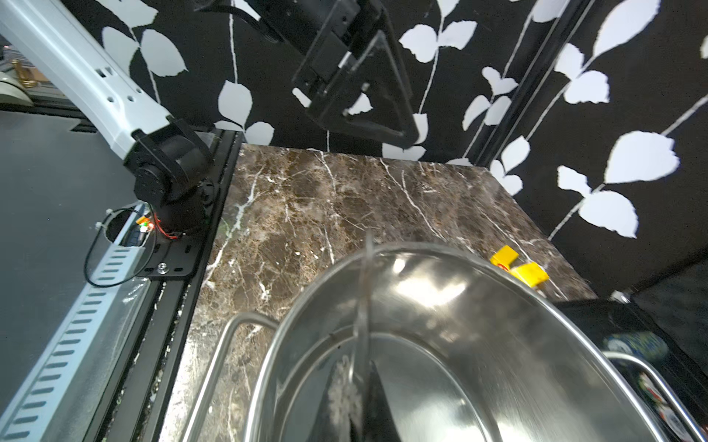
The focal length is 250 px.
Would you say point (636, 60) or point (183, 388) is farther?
point (636, 60)

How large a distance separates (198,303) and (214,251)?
0.271 ft

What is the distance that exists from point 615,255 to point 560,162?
221mm

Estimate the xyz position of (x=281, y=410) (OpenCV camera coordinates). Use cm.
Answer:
(-7.3, 18.1, 26.1)

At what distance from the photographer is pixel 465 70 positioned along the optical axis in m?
0.618

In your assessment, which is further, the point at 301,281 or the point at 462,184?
the point at 462,184

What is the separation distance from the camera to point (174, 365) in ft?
0.919

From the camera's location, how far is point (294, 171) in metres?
0.560

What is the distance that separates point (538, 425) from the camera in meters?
0.227

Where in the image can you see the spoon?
(364, 298)

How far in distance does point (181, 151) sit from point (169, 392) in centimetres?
25.7

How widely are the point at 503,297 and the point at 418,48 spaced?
21.93 inches

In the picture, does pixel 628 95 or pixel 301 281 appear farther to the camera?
pixel 628 95

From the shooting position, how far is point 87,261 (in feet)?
1.083

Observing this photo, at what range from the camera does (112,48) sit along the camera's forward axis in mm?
488

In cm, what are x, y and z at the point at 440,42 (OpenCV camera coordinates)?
(20.7, -39.7, 56.9)

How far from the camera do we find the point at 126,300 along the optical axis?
12.13 inches

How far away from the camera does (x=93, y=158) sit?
0.456 metres
